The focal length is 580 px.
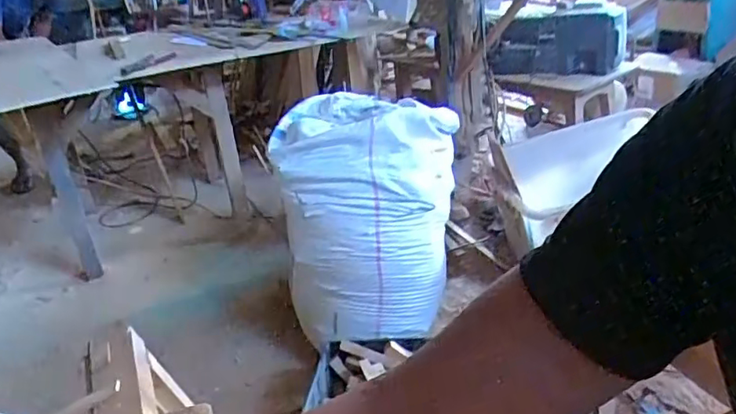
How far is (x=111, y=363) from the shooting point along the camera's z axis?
0.942 metres

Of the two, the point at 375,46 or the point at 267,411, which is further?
the point at 375,46

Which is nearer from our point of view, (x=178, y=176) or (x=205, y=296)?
(x=205, y=296)

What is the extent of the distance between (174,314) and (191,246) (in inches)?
17.48

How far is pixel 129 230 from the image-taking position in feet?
7.456

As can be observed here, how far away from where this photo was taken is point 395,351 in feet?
4.782

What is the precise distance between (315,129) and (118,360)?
70.8 centimetres

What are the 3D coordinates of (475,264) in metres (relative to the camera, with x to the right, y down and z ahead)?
(0.351, 0.188, 1.886)

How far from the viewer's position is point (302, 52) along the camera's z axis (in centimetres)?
195.4

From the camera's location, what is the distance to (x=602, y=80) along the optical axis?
2065 millimetres

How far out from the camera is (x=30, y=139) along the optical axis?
1.816m

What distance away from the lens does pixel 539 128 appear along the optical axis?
2.747 metres

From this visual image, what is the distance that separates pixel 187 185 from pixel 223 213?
1.065 feet

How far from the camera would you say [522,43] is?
1.997 meters

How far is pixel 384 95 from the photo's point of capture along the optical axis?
2.793m

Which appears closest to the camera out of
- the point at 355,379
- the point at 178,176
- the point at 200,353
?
the point at 355,379

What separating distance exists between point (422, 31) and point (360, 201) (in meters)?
1.316

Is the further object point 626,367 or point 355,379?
point 355,379

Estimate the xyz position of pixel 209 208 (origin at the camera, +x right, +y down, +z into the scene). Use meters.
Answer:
(-0.647, 0.005, 2.373)

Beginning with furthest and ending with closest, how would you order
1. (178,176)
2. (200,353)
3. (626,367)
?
(178,176), (200,353), (626,367)

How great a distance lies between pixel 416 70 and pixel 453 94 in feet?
2.459

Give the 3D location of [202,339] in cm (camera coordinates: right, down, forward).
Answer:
(-50.1, 40.1, 175.9)

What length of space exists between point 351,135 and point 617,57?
47.64 inches
